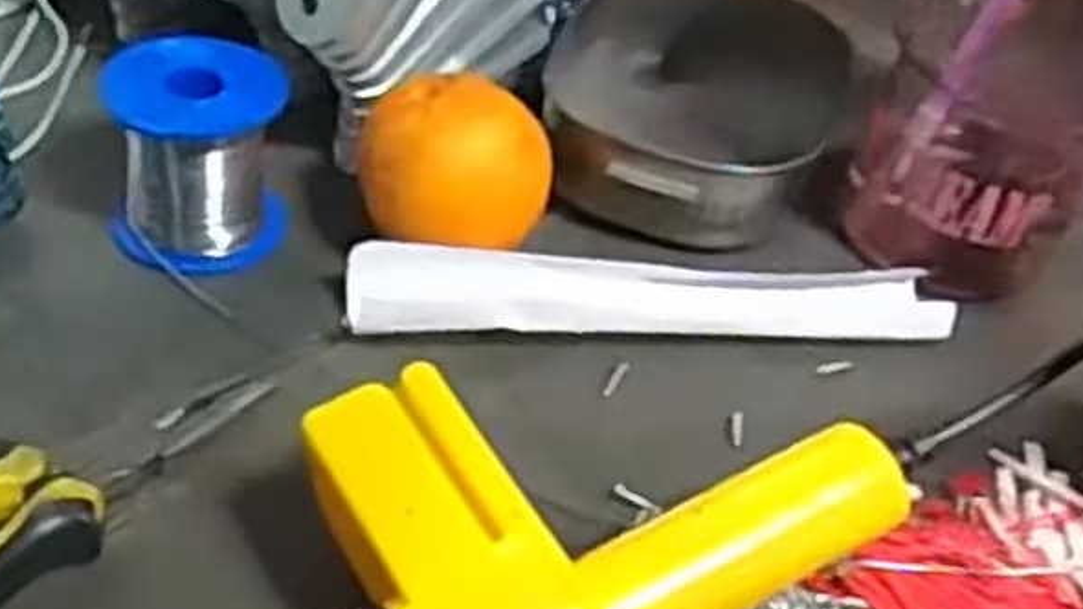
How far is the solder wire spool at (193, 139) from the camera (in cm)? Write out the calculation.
Endpoints: (193, 36), (193, 274)
Real span: about 9.0 cm
Apparent span = 274 - 36 = 238 px
Focal length: about 1310 px
Depth = focal length * real span / apparent span = 1310 * 9.0 / 238 = 49.5 cm
